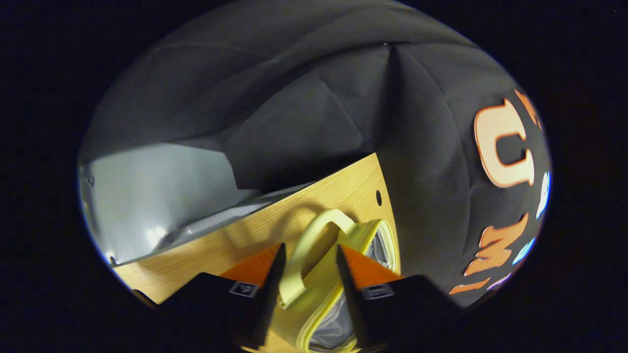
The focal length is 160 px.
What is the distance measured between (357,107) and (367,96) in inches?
2.49

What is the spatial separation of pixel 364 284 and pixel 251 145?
0.85 m

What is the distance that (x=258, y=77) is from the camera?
1.327 feet

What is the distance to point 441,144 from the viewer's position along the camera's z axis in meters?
0.38

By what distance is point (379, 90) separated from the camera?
431mm

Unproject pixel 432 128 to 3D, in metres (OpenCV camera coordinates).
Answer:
(0.394, -0.194, 0.380)

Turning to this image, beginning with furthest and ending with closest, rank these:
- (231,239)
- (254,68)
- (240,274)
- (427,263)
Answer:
1. (427,263)
2. (254,68)
3. (231,239)
4. (240,274)

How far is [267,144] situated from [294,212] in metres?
0.66

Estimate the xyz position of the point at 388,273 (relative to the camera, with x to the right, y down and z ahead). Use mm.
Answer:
(51, 72, 80)

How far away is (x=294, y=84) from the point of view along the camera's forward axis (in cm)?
52.2

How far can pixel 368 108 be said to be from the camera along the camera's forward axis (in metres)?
0.49

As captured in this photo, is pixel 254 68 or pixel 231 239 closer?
pixel 231 239

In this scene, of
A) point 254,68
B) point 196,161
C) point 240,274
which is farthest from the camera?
point 196,161

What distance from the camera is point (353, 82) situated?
44.5 centimetres

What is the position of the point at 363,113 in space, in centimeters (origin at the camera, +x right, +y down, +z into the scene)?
(18.8, -28.0, 51.8)

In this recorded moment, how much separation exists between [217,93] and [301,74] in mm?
328

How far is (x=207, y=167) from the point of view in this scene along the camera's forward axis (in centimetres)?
76.1

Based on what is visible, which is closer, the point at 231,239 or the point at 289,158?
the point at 231,239

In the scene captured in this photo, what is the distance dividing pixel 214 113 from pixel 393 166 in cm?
78.0

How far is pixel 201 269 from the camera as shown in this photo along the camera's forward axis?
0.08 metres

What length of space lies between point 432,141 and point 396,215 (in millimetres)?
383

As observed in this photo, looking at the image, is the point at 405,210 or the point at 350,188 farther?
the point at 405,210

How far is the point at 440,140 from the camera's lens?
377mm
